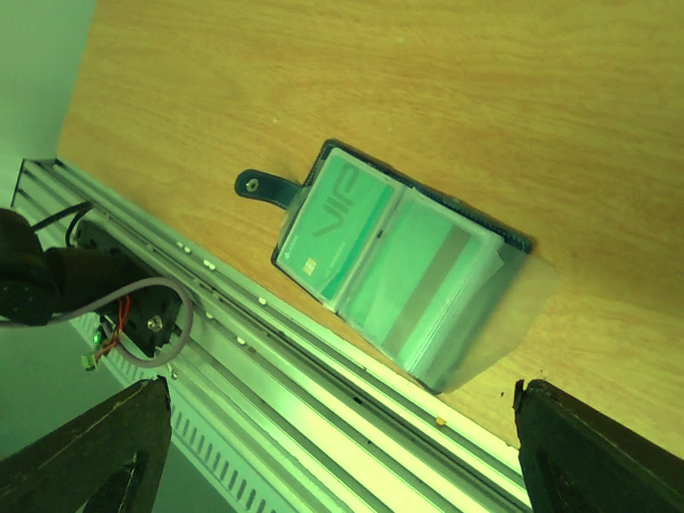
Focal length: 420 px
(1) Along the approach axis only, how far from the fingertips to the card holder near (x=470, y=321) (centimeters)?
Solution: 11.9 centimetres
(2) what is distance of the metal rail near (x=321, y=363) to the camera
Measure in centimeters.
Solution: 31.5 centimetres
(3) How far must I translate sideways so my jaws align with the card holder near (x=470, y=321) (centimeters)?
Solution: right: 7.0 centimetres
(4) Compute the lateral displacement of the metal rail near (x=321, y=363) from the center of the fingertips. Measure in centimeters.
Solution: left: 1.6 centimetres
